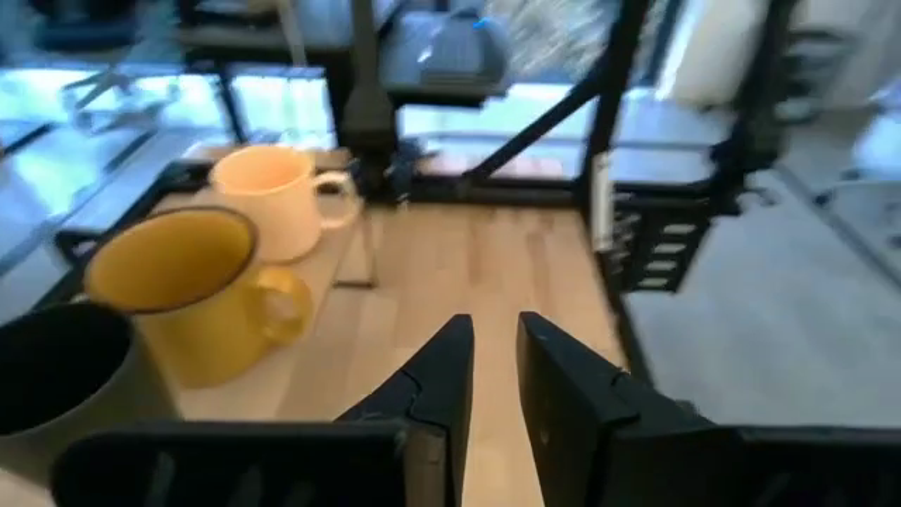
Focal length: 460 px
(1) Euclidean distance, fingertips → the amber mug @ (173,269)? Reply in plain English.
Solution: From the end effector fingertips to the amber mug @ (173,269) it is 35.6 cm.
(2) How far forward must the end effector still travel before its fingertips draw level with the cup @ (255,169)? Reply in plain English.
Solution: In the gripper's forward direction, the gap from the tips to the cup @ (255,169) measures 36.9 cm.
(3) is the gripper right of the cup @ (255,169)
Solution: Yes.
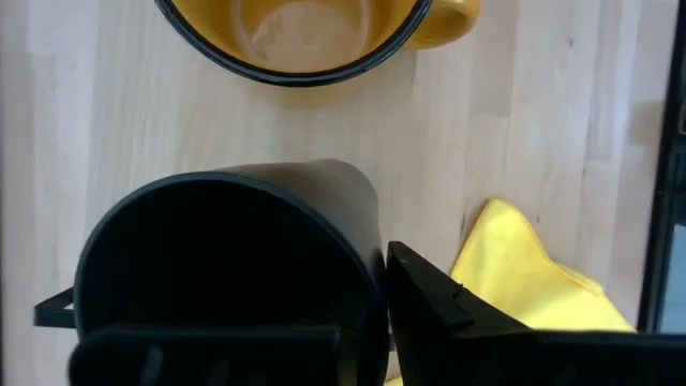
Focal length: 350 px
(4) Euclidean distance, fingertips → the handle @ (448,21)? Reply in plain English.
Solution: From the end effector fingertips to the handle @ (448,21) it is 14.5 cm.
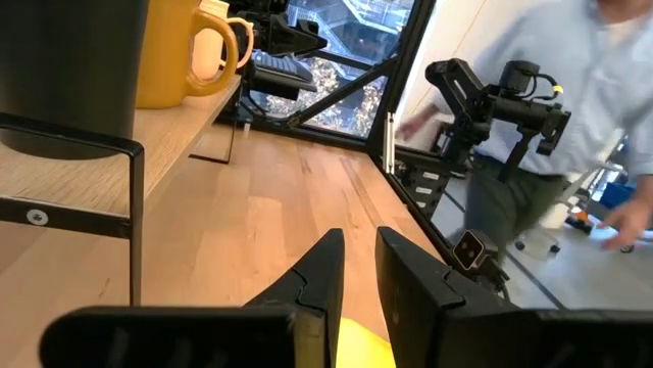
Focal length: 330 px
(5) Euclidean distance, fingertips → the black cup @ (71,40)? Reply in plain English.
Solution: From the end effector fingertips to the black cup @ (71,40) it is 16.3 cm.
